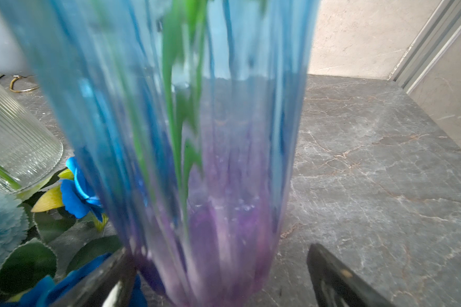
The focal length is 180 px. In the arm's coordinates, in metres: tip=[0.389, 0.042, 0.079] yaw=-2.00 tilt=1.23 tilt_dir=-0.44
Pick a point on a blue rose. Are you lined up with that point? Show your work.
Blue rose: pixel (45, 293)
Going straight down, the gripper lands at: (224, 278)
Gap right in the picture ≈ -0.097 m
Gap up in the picture ≈ -0.017 m
Picture right, in the arm's axes = (cos(yaw), sin(yaw)) = (cos(-2.00), sin(-2.00)) = (-0.416, -0.909)
Picture up, in the arm's axes = (-sin(yaw), cos(yaw)) = (0.909, -0.416)
Move = gap right × picture right + gap up × picture up = -0.097 × (-0.416, -0.909) + (-0.017) × (0.909, -0.416) = (0.025, 0.095) m
New position = tip + move = (0.389, 0.042) + (0.025, 0.095) = (0.414, 0.137) m
Length of the move = √(0.025² + 0.095²) = 0.098 m
Lined up (within 0.02 m)? 0.098 ≥ 0.02, so no
